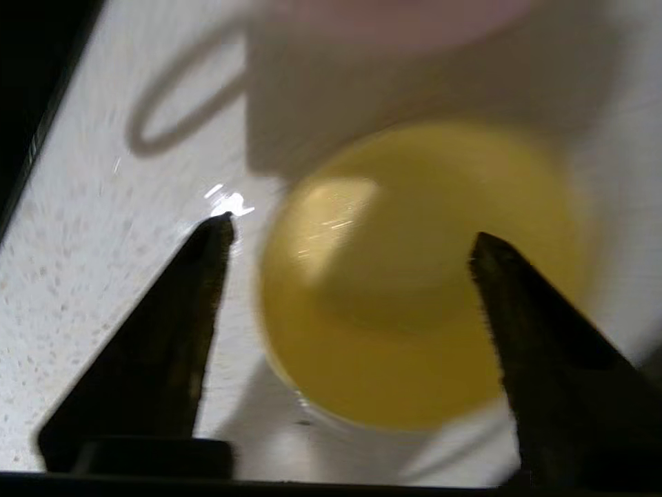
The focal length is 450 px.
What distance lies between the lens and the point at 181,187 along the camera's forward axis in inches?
7.34

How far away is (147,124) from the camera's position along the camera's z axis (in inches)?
6.89

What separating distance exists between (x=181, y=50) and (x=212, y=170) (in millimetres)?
47

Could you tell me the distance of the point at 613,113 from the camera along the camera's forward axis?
0.200 m

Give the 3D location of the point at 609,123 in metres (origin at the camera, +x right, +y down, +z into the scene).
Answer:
(0.122, -0.055, 0.201)

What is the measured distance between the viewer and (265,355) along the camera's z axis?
0.224m

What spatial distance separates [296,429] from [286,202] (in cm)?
13.0

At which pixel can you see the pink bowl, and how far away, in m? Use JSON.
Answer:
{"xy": [399, 21], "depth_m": 0.172}

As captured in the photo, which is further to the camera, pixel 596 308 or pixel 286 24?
pixel 596 308

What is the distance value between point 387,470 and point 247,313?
0.134 meters

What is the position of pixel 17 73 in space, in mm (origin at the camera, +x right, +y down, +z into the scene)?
(-116, -65, 160)

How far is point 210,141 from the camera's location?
181mm

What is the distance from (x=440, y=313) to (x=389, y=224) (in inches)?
2.08

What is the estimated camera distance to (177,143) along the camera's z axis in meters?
0.179

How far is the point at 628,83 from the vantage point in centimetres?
19.6

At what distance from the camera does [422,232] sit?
0.203m

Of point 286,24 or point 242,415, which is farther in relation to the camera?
point 242,415

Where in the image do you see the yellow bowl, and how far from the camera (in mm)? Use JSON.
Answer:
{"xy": [405, 290], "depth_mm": 213}
